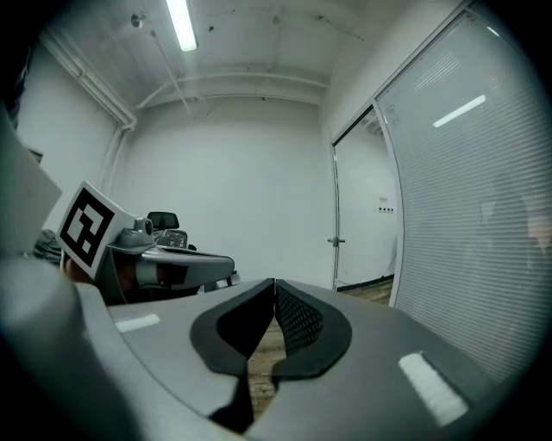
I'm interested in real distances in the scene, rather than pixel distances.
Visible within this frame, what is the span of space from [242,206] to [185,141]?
56.08 inches

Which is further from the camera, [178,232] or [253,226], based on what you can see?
[253,226]

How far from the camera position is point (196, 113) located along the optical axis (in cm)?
160.1

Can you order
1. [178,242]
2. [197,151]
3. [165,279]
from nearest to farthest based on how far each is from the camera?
[165,279] < [178,242] < [197,151]

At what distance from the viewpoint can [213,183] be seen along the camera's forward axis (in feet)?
5.37

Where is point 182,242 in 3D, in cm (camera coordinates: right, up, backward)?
(-93.3, -23.4, -110.5)

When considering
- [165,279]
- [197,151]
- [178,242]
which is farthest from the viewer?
[197,151]

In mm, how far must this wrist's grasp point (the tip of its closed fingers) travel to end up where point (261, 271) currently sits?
1688

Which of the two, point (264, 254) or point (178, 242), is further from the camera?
point (264, 254)

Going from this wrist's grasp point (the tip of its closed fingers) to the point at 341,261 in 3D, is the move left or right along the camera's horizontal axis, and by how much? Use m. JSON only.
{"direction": "right", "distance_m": 0.989}

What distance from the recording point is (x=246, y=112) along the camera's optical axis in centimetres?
174.7

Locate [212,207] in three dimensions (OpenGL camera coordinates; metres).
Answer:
(-0.859, 0.154, -1.620)

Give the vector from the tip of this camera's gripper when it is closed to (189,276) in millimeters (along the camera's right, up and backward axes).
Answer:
(-81, -5, -3)

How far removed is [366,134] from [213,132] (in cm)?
285.3

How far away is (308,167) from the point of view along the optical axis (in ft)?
6.01

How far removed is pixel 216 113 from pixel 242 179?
132.1cm

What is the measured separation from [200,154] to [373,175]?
291.1cm

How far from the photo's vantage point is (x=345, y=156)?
1.90 metres

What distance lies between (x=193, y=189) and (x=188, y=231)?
0.58m

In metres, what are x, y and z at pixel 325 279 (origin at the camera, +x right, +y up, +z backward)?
(0.690, -0.871, -1.701)

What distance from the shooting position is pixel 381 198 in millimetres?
2028

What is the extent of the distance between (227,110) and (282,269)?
103.44 inches

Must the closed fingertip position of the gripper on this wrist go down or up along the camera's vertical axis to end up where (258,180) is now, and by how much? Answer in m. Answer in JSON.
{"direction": "up", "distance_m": 0.576}

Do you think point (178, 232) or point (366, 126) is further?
point (366, 126)

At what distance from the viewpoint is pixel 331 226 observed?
1785mm

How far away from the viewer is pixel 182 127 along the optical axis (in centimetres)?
158.9

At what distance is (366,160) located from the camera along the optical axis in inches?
79.10
